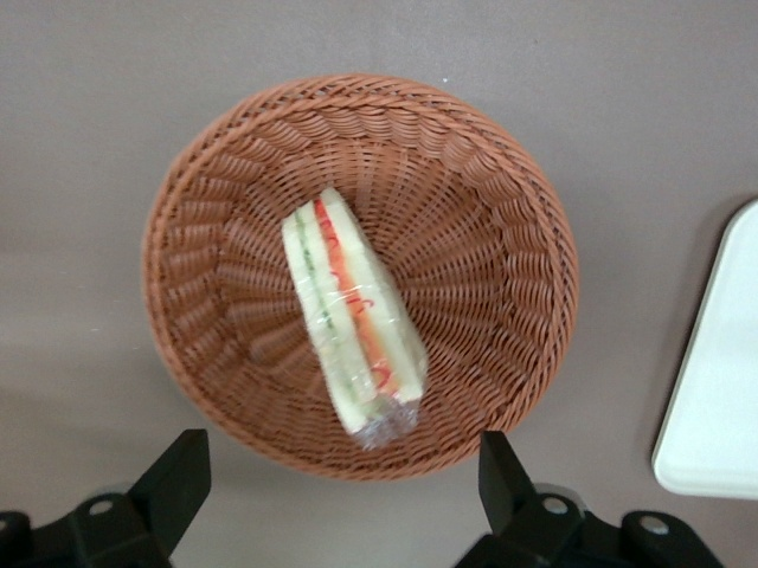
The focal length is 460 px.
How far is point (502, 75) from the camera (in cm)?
30.5
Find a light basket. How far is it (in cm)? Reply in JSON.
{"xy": [474, 260], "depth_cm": 33.6}
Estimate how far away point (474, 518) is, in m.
0.442
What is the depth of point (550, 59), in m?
0.301
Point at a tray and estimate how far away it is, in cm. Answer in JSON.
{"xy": [717, 391], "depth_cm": 38.0}
